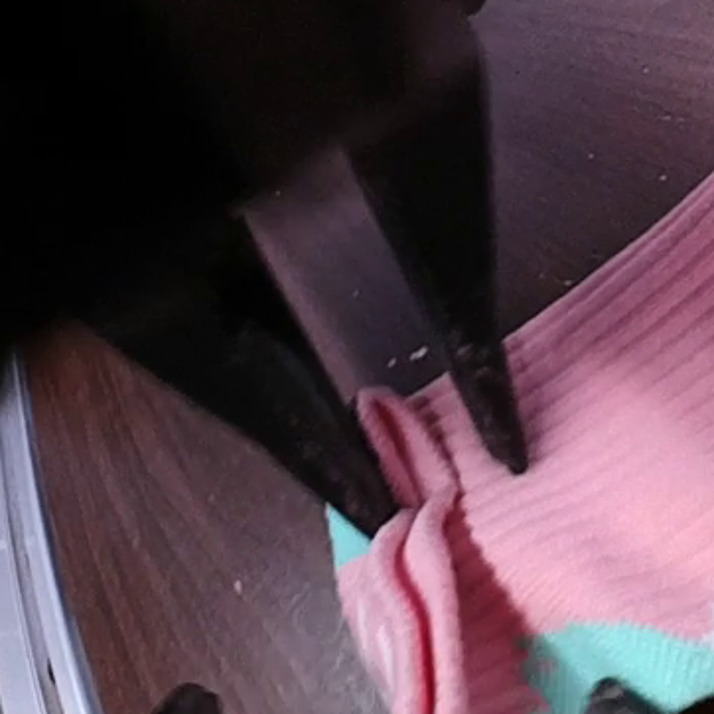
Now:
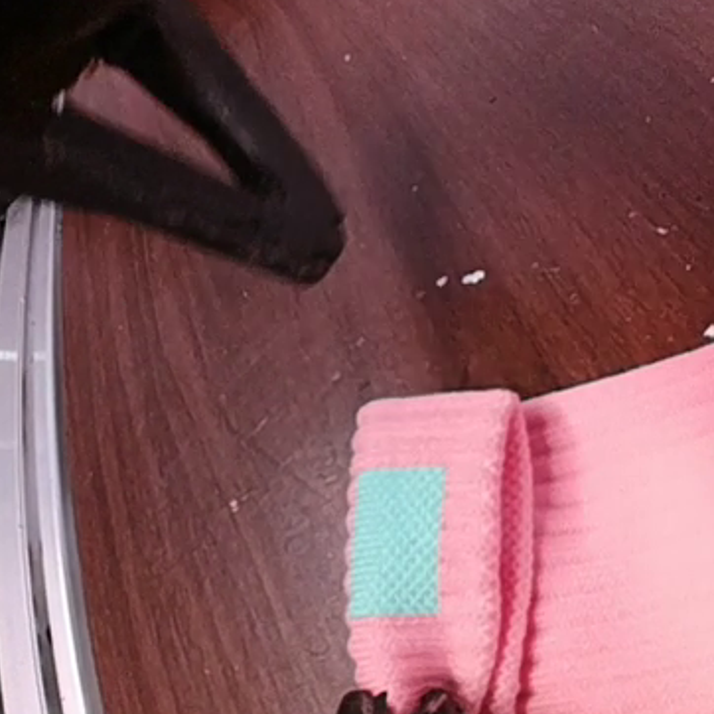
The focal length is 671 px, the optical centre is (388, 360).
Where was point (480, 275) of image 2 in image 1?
[424, 350]
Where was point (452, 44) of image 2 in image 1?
hidden
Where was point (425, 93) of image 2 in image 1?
[351, 214]
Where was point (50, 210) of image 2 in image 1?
[14, 369]
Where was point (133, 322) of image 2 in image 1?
[114, 452]
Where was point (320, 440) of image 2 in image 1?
[308, 514]
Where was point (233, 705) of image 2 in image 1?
out of view
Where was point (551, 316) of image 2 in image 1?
hidden
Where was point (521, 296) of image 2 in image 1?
hidden
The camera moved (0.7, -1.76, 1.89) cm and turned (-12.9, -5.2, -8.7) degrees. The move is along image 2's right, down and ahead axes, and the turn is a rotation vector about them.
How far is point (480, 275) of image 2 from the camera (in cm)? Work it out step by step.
In image 1: (424, 350)
Lens distortion: small
With the camera's turn undone = (424, 350) rotated by (12.9, 5.2, 8.7) degrees = (500, 206)
Shift in y = 206 - 275 = -69 px
Pixels from centre = 206 - 360 = -154 px
Depth = (focal length * move down - pixels from centre * move ahead) / shift = (671 * (-1.76) - (-154) * 1.89) / (-69) = (-1180.96 - (-291.06)) / (-69) = -889.9 / (-69) = 12.9 cm
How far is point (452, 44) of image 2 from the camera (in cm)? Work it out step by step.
In image 1: hidden, so can't triangulate
Depth by eye ≈ 17.0 cm
